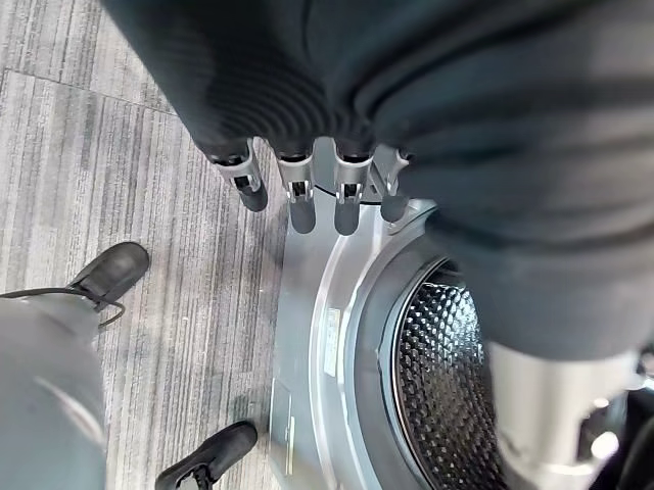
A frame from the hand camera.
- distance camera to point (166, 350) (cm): 56
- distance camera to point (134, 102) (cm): 52
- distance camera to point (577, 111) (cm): 5
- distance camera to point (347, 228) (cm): 18
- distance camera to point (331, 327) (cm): 42
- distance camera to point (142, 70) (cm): 52
